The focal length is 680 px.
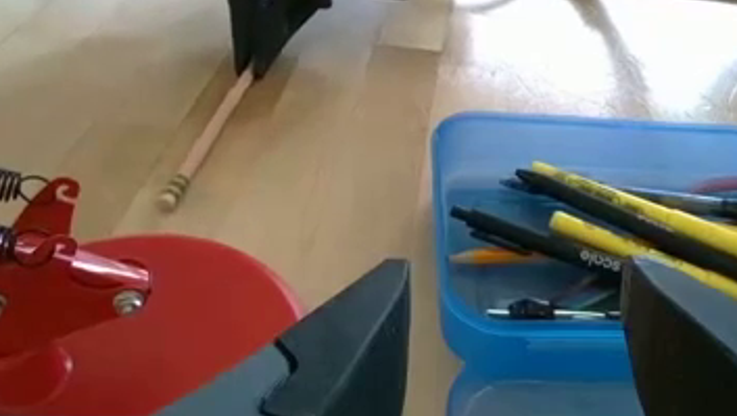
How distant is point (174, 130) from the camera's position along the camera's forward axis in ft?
1.295

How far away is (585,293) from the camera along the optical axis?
308mm

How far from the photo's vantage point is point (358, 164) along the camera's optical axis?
0.380 meters

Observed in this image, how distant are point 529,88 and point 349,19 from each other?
0.149 metres

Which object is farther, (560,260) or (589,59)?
(589,59)

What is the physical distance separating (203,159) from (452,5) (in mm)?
259

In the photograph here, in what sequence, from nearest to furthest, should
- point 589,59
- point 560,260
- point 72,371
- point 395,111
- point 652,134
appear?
point 72,371 < point 560,260 < point 652,134 < point 395,111 < point 589,59

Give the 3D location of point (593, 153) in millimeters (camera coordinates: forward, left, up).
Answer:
(366, -126, 30)

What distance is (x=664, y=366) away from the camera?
0.280 feet

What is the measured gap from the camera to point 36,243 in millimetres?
194

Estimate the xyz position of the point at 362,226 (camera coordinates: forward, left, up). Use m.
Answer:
(0.345, 0.002, -0.009)

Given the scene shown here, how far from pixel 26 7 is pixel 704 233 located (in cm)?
46.4

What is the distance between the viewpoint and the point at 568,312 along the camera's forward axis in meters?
0.296

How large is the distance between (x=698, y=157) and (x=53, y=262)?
1.046 ft

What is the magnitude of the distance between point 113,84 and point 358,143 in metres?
0.157

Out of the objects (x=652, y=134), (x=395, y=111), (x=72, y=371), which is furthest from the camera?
(x=395, y=111)

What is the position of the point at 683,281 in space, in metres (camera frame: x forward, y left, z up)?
(0.090, -0.044, -0.010)

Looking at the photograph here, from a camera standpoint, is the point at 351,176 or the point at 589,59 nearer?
the point at 351,176

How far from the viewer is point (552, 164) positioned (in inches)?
14.53

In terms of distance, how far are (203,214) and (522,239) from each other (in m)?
0.158

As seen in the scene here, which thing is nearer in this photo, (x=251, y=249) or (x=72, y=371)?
(x=72, y=371)

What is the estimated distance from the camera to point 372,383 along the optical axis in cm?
8.0

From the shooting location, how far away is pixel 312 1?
45.1cm
